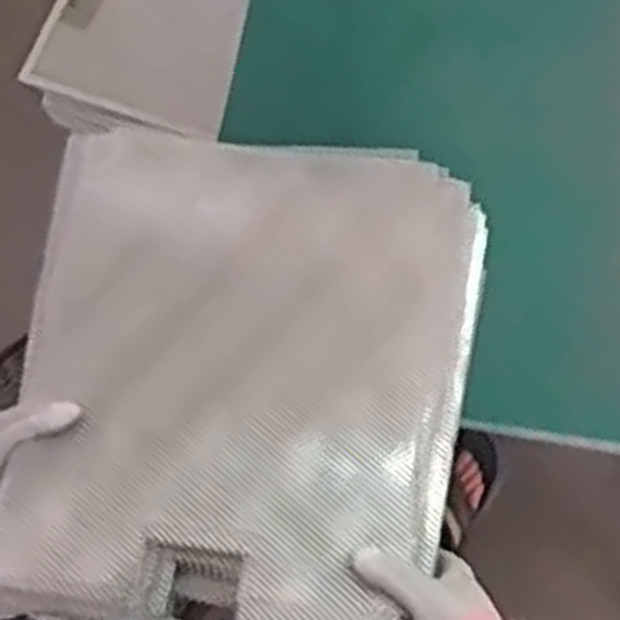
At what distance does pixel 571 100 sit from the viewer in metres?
1.084

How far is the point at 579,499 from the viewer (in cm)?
144.8

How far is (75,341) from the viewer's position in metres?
0.745

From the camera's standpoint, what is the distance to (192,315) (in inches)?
29.47

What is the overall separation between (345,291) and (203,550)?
0.653 ft

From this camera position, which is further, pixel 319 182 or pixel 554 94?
pixel 554 94

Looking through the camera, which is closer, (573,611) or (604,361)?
(604,361)

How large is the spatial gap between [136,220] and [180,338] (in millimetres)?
102

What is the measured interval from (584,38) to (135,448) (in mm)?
647

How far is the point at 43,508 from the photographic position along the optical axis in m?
0.718

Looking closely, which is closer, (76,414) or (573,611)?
(76,414)

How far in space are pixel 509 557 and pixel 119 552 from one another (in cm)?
87.4

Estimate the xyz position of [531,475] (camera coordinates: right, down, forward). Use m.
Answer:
(0.308, 0.230, 1.443)

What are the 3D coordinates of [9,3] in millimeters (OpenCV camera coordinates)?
(-573, -585, 1990)

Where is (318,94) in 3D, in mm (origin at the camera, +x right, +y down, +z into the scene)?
(8, -230, 1094)

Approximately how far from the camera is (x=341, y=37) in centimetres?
106.4

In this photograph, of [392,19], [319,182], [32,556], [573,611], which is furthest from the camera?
[573,611]

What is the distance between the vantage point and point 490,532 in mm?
1458

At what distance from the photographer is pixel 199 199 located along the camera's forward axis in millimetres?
797

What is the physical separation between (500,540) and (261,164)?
837 mm

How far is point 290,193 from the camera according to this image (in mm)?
786

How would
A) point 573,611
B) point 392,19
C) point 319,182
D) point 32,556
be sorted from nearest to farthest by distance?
point 32,556 → point 319,182 → point 392,19 → point 573,611

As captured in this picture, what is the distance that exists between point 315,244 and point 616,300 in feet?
1.582
